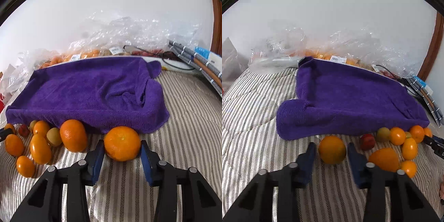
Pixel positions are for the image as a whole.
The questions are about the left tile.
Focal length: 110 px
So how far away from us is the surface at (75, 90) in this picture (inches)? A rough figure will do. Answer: 9 inches from the camera.
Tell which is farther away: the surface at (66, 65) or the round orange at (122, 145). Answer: the surface at (66, 65)
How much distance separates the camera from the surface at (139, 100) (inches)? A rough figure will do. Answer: 6 inches, roughly.
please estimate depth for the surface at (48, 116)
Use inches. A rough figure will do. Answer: Its depth is about 5 inches.
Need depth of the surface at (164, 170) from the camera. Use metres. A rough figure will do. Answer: 0.06 metres from the camera.
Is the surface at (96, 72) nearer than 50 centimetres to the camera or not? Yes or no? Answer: yes
